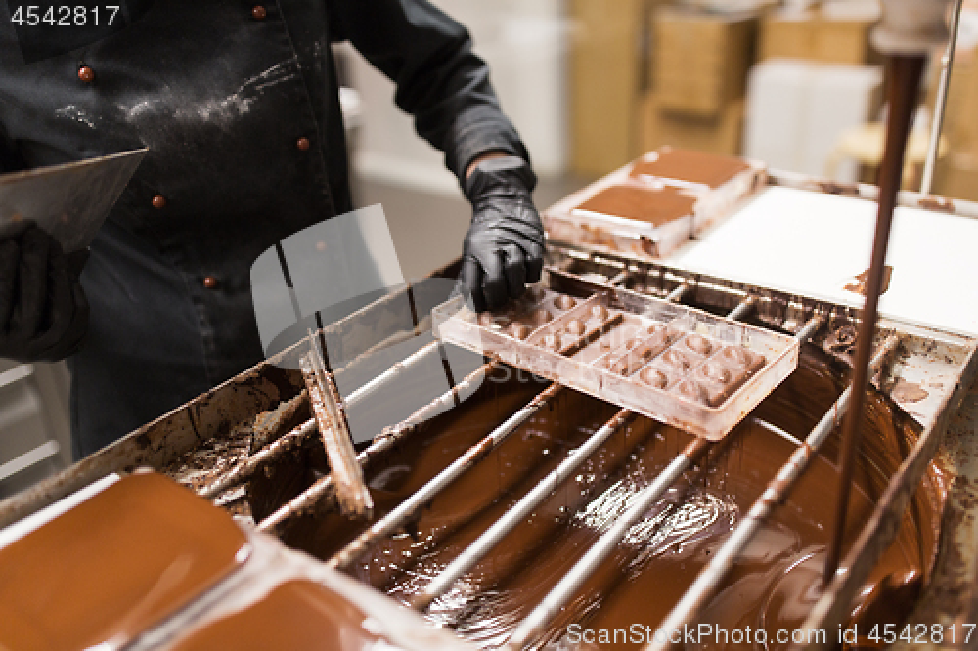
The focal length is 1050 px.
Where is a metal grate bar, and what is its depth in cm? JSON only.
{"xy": [619, 528], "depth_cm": 61.1}
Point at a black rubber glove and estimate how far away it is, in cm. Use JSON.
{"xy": [501, 233], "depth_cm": 86.1}
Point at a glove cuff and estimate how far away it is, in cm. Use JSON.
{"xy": [499, 178], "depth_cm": 93.7}
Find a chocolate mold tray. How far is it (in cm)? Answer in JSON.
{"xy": [632, 354], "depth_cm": 74.6}
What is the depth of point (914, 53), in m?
0.488
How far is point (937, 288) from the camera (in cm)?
82.1
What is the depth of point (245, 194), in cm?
88.6
